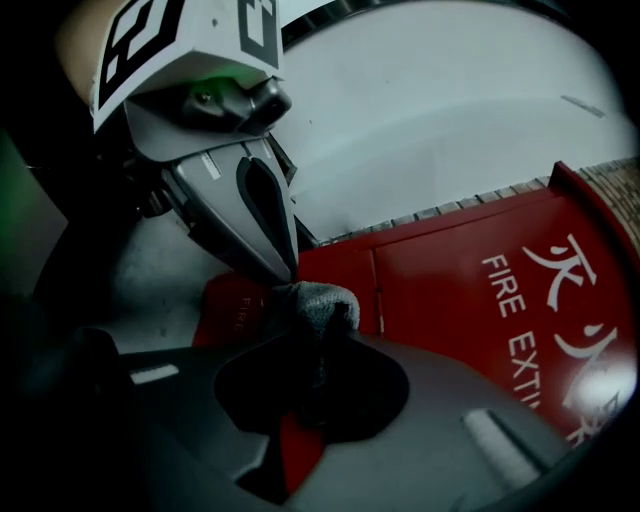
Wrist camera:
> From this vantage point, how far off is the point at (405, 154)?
~24.5 centimeters
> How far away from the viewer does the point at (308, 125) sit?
~36.3 centimeters
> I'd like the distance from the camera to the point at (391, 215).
~36.9 centimeters
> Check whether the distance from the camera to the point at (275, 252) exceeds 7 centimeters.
Yes
